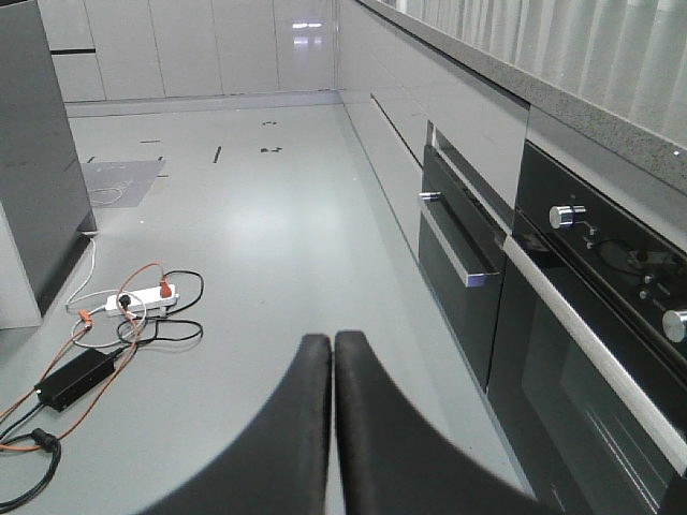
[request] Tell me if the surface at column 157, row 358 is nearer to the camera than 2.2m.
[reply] yes
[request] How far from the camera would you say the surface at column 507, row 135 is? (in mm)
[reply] 935mm
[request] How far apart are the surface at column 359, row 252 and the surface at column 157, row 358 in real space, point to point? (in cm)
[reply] 83.6cm
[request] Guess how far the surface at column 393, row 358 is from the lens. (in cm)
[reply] 147.7cm
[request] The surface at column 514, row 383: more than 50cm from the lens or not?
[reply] yes
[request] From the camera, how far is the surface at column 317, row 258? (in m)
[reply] 1.980m
